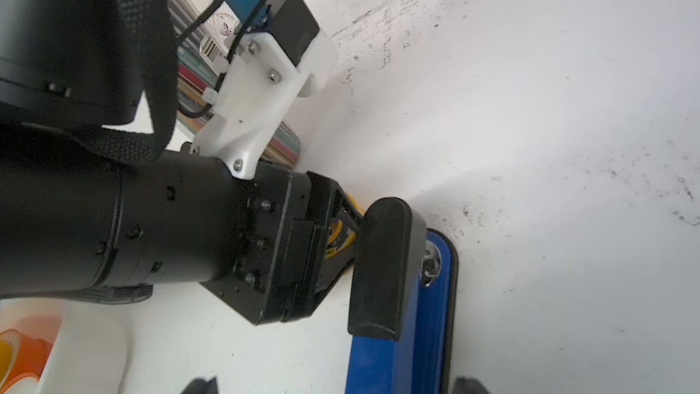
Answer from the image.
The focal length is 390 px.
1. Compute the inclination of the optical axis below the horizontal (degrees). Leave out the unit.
46
